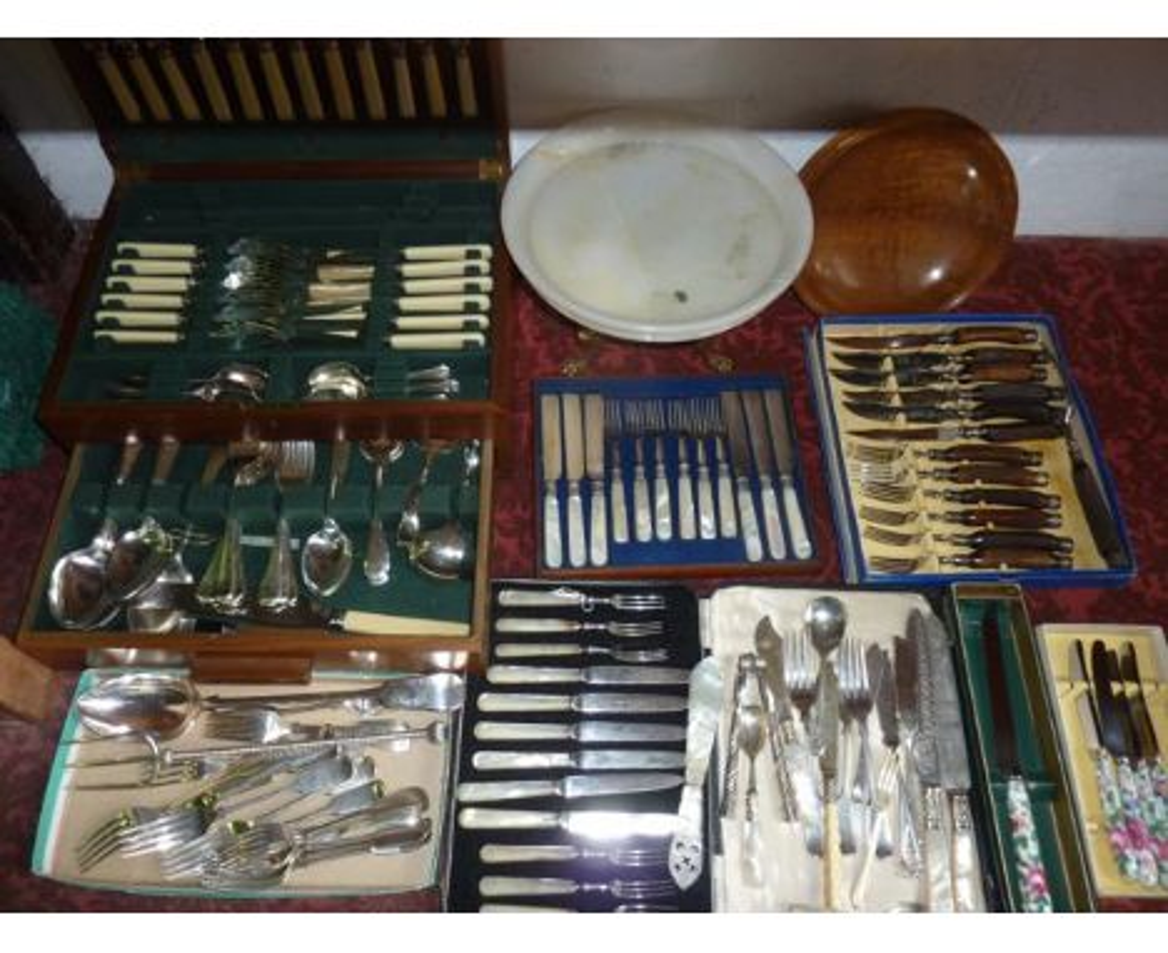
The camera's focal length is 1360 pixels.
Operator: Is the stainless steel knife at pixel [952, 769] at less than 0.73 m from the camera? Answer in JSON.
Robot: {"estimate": false}
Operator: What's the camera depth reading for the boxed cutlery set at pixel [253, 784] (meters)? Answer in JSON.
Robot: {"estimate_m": 1.176}
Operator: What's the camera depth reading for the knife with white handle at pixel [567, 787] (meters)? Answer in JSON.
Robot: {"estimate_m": 1.170}
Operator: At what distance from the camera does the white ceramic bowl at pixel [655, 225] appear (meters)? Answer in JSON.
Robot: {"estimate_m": 1.377}
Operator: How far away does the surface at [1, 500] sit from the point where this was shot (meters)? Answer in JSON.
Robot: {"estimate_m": 1.336}
